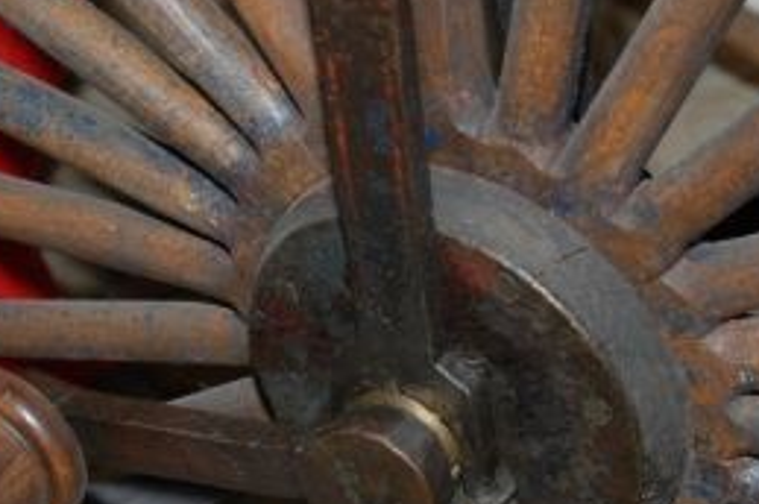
Question: If I drew a straight line from the wheel hub at pixel (x=502, y=408) to the crank arm at pixel (x=180, y=441), how long would it be?
Answer: 8.3 centimeters

Question: How far away does the point at (x=751, y=150) sit from the point where this was shot?
Answer: 81.1 centimeters

Question: The crank arm at pixel (x=180, y=441) — depth?
Answer: 85.2 centimeters

Question: What's the camera's distance to the wheel hub?
Answer: 84.3 centimeters

Question: The point at (x=575, y=262): less than 40 centimeters from camera?
Answer: No

Question: What's the z-distance of the point at (x=508, y=487) from the camera?
Answer: 85.6 centimeters

